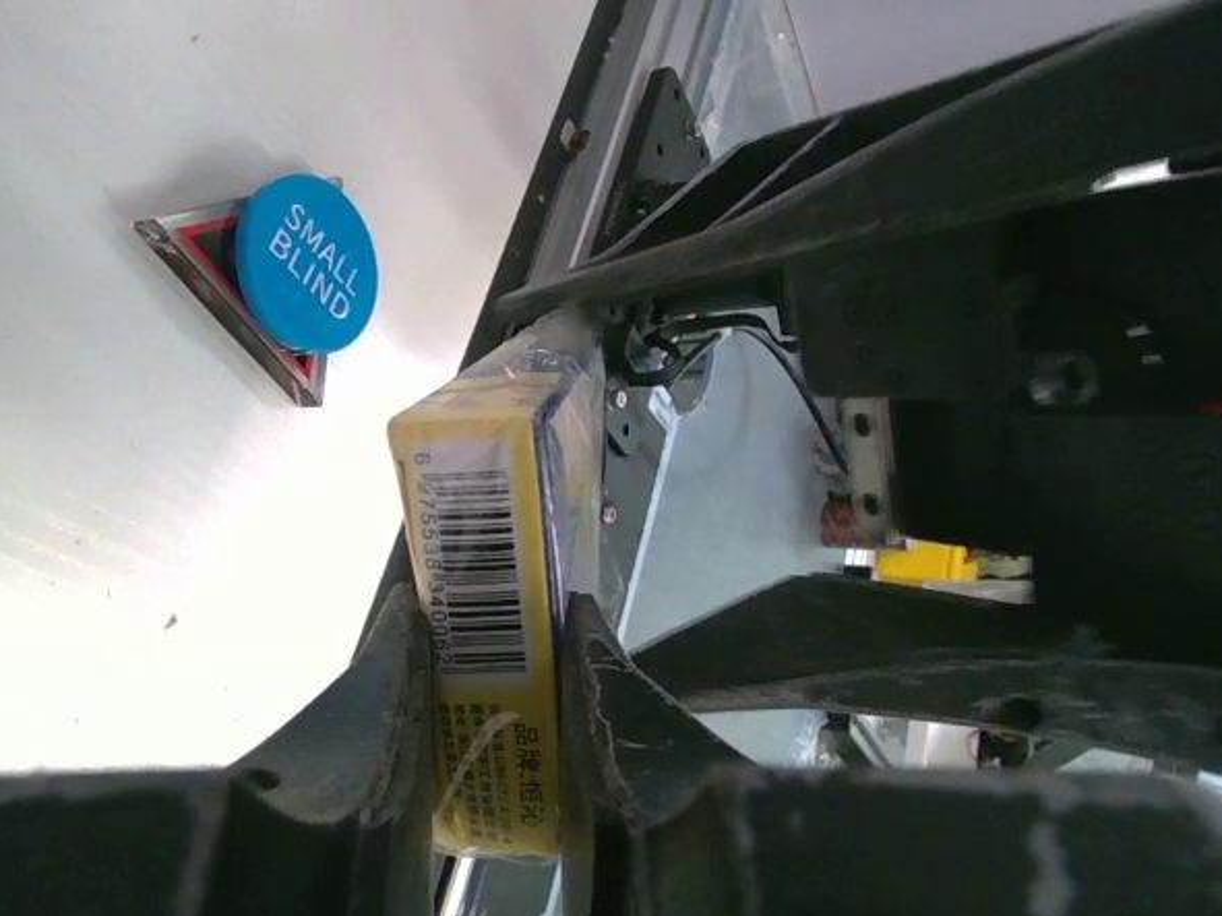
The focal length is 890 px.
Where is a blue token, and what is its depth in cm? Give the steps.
Location: (304, 247)
Edges: (307, 174), (307, 352)
Size in the image = 352 - 174 = 178 px
Actual size: about 4.9 cm
Distance from the camera = focal length * actual size / size in the image = 890 * 4.9 / 178 = 24.5 cm
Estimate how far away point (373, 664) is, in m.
0.106
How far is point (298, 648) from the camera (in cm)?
27.1
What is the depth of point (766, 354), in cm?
61.0
